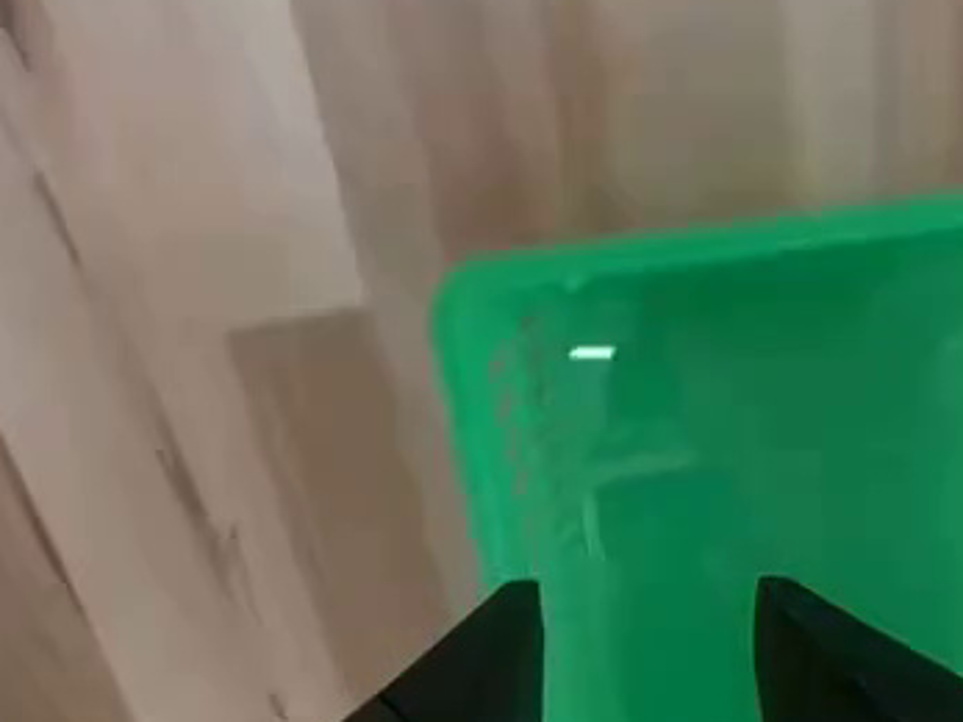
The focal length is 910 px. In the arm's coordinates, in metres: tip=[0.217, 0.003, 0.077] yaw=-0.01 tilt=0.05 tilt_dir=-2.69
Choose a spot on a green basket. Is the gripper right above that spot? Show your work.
Green basket: at (861, 517)
Spot straight below the gripper: (639, 395)
Offset right in the image ~ 0.051 m
Offset up in the image ~ -0.029 m
Image right, in the arm's axes = (cos(yaw), sin(yaw)) = (cos(-0.01), sin(-0.01)) = (1.000, -0.010)
Image up, in the arm's axes = (-sin(yaw), cos(yaw)) = (0.010, 1.000)
Move = offset right * image right + offset up * image up = 0.051 * (1.000, -0.010) + (-0.029) * (0.010, 1.000) = (0.051, -0.030) m
New position = tip + move = (0.217, 0.003) + (0.051, -0.030) = (0.268, -0.027) m
Distance to move = sqrt(0.051**2 + (-0.030)**2) = 0.059 m
Lined up (within 0.02 m)? 0.059 >= 0.02, so no
